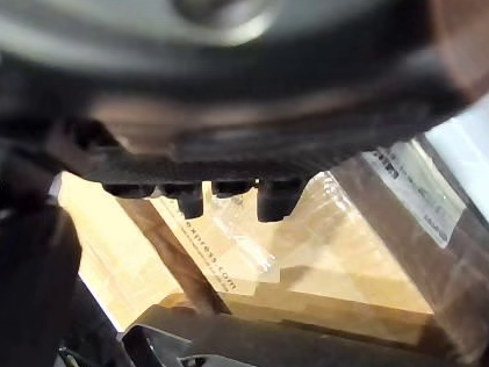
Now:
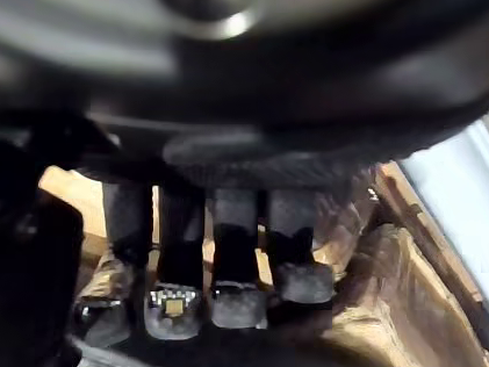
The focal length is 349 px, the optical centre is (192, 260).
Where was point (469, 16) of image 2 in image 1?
on the gripper
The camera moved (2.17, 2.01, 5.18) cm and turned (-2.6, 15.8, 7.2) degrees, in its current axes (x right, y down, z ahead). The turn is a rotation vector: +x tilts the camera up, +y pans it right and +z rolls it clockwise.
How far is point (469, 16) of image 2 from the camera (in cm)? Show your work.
Same point in image 1: it moves with the camera, so can't triangulate
Estimated depth ≈ 4.3 cm
